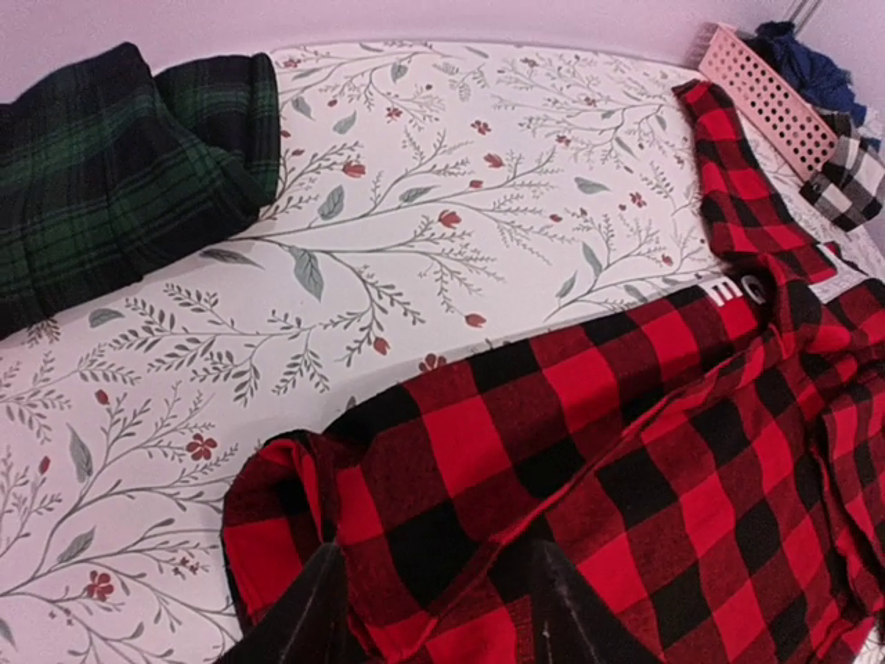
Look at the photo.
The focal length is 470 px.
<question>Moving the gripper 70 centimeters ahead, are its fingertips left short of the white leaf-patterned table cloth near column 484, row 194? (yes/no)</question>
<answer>no</answer>
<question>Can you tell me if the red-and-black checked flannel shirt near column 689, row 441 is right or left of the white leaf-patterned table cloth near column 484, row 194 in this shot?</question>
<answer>right</answer>
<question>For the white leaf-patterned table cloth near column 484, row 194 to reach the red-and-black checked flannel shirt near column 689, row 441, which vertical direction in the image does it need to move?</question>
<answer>down</answer>
